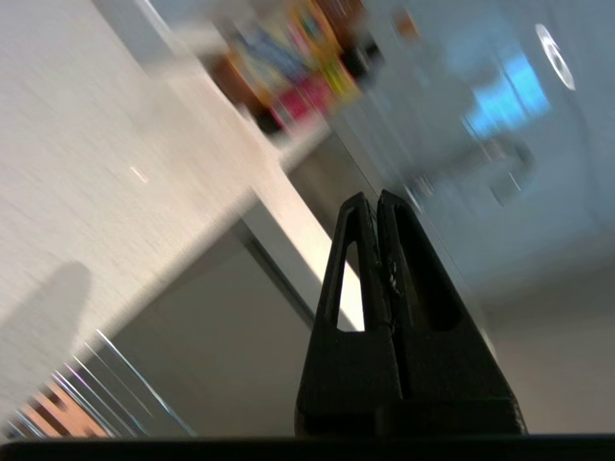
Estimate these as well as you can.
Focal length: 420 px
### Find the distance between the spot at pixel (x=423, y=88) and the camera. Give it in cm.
90.6 cm.

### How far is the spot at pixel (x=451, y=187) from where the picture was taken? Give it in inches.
38.9 in.

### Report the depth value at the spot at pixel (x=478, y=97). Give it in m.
0.887 m.

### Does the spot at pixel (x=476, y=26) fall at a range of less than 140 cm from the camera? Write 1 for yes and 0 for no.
1

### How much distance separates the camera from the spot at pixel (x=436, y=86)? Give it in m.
0.898 m.

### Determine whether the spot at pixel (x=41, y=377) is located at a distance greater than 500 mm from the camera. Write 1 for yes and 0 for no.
0

